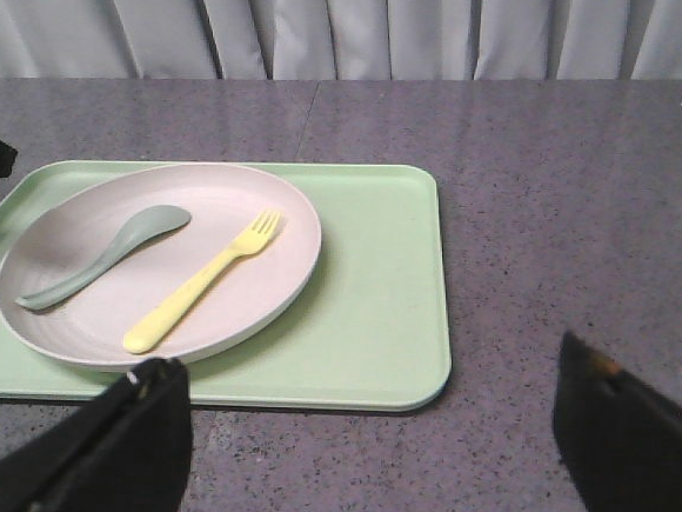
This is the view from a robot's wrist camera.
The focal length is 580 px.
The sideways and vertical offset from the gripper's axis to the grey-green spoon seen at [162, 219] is 0.16 m to the left and 0.08 m down.
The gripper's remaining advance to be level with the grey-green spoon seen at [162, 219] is 0.35 m.
